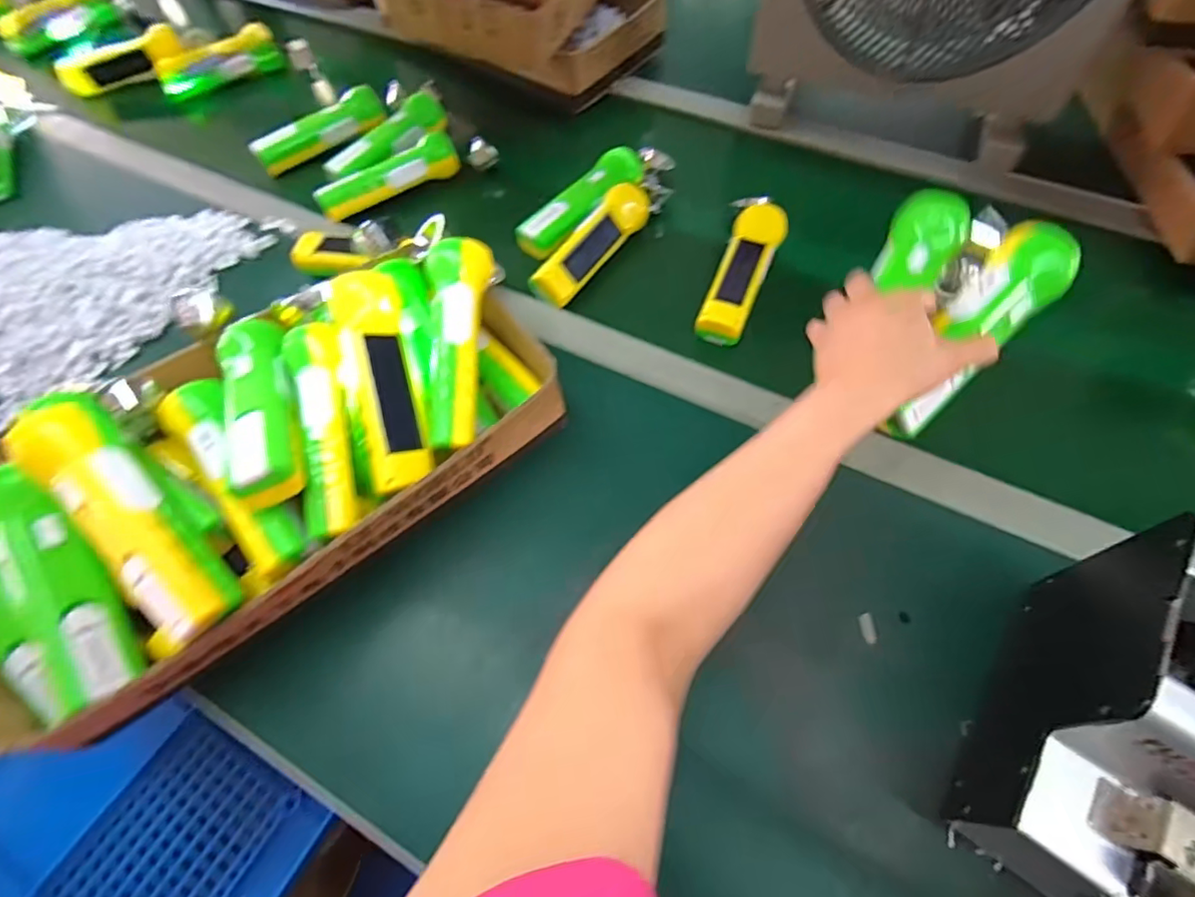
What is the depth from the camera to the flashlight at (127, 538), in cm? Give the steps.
Edge pixels: (40, 398), (207, 625)
Physical size across the line of sight ≈ 17.8 cm
Size in pixels = √((207 - 40)² + (625 - 398)²) = 282 px
Focal length ≈ 560 px
Distance = focal length · physical size / size in pixels = 560 · 17.8 / 282 = 35.3 cm
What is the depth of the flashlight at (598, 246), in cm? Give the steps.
Edge pixels: (645, 188), (542, 299)
Physical size across the line of sight ≈ 16.3 cm
Size in pixels = √((645 - 542)² + (299 - 188)²) = 151 px
Distance = focal length · physical size / size in pixels = 560 · 16.3 / 151 = 60.5 cm
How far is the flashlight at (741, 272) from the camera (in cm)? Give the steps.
Edge pixels: (767, 198), (716, 344)
Physical size across the line of sight ≈ 16.2 cm
Size in pixels = √((767 - 716)² + (344 - 198)²) = 155 px
Distance = focal length · physical size / size in pixels = 560 · 16.2 / 155 = 58.5 cm
